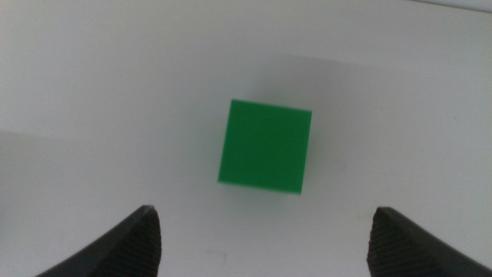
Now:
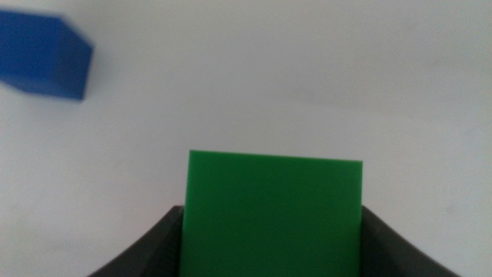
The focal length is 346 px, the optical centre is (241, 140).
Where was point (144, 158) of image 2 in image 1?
out of view
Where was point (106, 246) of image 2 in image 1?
out of view
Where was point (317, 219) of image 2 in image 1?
moved
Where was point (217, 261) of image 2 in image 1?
moved
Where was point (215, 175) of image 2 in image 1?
moved
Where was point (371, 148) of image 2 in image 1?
out of view
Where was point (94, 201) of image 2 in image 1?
out of view
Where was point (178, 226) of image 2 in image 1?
on the gripper
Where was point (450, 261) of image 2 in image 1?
out of view
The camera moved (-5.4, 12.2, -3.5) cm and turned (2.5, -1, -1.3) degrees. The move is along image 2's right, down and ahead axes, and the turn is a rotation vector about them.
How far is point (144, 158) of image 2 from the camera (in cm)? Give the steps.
Match in image 1: out of view, so can't triangulate
Depth ~ 27.1 cm
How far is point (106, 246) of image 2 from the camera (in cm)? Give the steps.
Match in image 1: out of view, so can't triangulate
Depth ~ 25.8 cm
